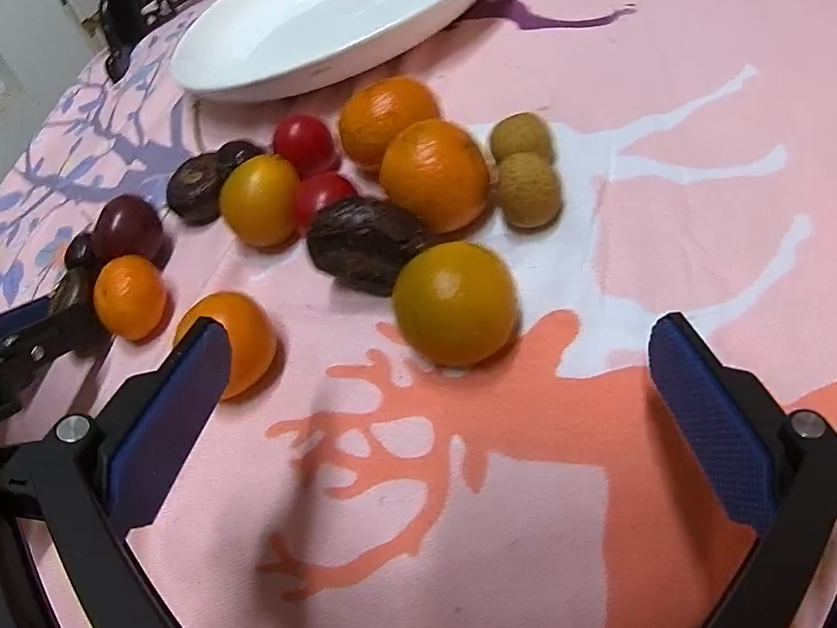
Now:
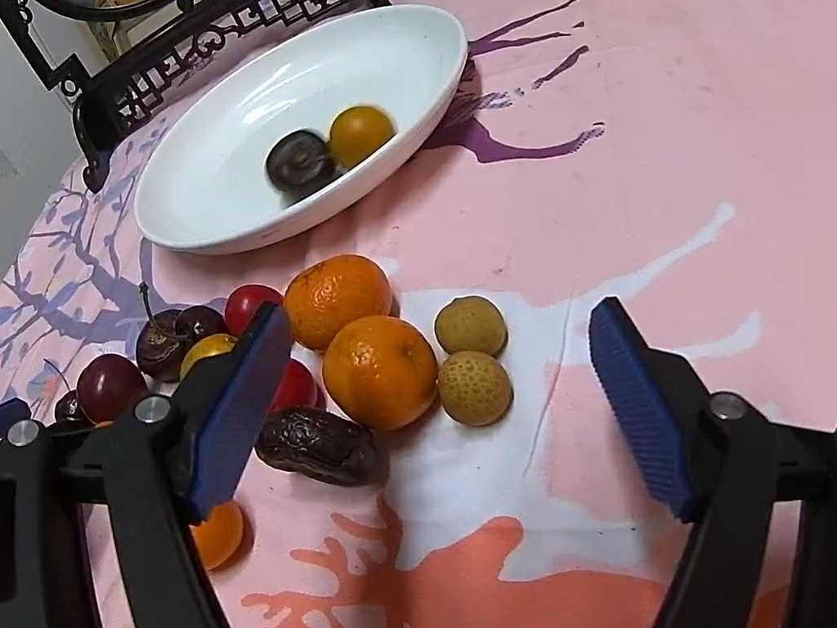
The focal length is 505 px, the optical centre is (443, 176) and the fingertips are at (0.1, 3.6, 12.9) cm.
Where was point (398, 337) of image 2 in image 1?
[458, 135]
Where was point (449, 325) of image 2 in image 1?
[505, 133]
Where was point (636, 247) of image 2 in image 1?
[669, 93]
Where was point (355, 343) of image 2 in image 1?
[418, 135]
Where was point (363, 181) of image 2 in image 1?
[410, 31]
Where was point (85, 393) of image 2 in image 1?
[100, 234]
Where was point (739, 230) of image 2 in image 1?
[760, 84]
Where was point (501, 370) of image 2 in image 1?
[554, 174]
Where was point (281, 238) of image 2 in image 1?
[325, 83]
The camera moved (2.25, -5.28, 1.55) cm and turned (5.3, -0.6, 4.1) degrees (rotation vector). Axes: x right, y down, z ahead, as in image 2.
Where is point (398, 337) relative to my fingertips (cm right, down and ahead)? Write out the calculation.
Same point in image 1: (458, 135)
Lens distortion: small
With the camera's turn undone = (458, 135) rotated by (-5.3, 0.6, -4.1) degrees = (462, 181)
Parallax in y = 181 - 337 = -156 px
Pixels from centre = 181 - 176 = 5 px
Depth = (focal length * move down - pixels from centre * move ahead) / parallax = (505 * (-5.28) - 5 * 1.55) / (-156) = (-2666.4 - 7.75) / (-156) = -2674.15 / (-156) = 17.1 cm
Right of the camera: about -1.6 cm
Down from the camera: about 5.7 cm
From the fingertips = (right, down, depth) - fingertips = (-1.6, 5.7, 17.1) - (0.1, 3.6, 12.9) = (-1.7, 2.1, 4.2) cm
Between the fingers? no
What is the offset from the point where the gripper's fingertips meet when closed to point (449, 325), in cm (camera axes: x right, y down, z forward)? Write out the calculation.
Same point in image 1: (505, 133)
Lens distortion: small
With the camera's turn undone = (505, 133) rotated by (-5.3, 0.6, -4.1) degrees = (509, 175)
Parallax in y = 175 - 325 = -150 px
Pixels from centre = 175 - 176 = -1 px
Depth = (focal length * move down - pixels from centre * move ahead) / parallax = (505 * (-5.28) - (-1) * 1.55) / (-150) = (-2666.4 - (-1.55)) / (-150) = -2664.85 / (-150) = 17.8 cm
Right of the camera = (x - centre x) * depth / focal length = (449 - 443) * 17.8 / 505 = 0.2 cm
Down from the camera = (y - centre y) * depth / focal length = (325 - 176) * 17.8 / 505 = 5.3 cm
From the fingertips = (right, down, depth) - fingertips = (0.2, 5.3, 17.8) - (0.1, 3.6, 12.9) = (0.1, 1.7, 4.9) cm
Between the fingers? no
